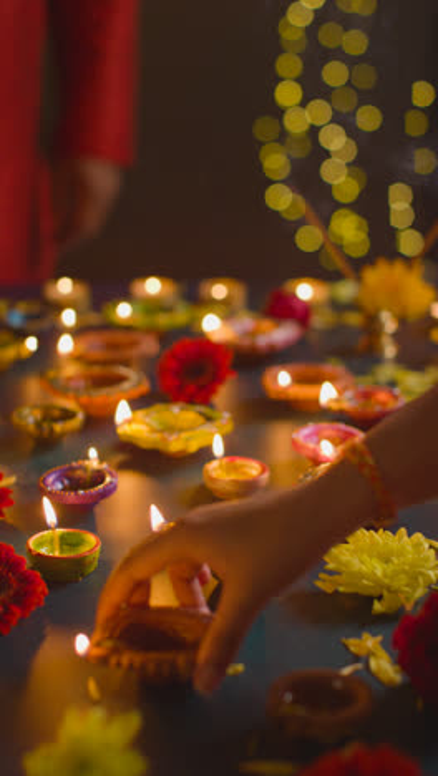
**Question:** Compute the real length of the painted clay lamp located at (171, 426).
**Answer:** roughly 4 in

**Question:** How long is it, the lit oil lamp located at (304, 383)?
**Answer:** roughly 3 in

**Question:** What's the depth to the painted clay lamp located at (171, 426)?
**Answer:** roughly 38 in

